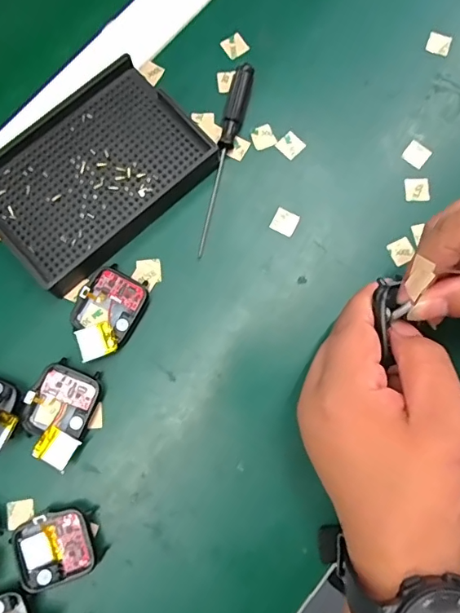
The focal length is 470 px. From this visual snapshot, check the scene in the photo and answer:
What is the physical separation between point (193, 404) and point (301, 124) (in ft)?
0.65

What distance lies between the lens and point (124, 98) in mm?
310

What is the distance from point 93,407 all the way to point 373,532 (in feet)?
0.55

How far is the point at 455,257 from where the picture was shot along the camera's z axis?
0.23 m

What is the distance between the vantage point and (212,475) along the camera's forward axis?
0.28m

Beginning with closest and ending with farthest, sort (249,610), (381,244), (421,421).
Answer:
(421,421)
(249,610)
(381,244)

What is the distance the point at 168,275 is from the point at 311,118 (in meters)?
0.14

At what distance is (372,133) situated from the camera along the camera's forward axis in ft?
1.05

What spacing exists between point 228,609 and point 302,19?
385mm

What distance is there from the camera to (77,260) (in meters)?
0.29

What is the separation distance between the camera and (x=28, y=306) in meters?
0.30

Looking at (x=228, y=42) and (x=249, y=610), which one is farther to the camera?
(x=228, y=42)

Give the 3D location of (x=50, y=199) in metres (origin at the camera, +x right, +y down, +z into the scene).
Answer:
(-0.113, -0.067, 0.297)

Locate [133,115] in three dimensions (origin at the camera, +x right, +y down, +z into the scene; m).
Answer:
(-0.063, -0.124, 0.308)

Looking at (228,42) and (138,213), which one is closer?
(138,213)

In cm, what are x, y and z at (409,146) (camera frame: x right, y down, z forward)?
(12.1, -10.8, 31.9)

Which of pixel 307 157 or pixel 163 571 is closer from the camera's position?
pixel 163 571

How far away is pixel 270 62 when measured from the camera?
0.33m

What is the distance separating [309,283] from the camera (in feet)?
0.99

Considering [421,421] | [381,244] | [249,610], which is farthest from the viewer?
[381,244]

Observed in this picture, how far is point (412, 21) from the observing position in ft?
1.11

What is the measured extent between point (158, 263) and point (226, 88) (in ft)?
0.43

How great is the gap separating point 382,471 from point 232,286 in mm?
144
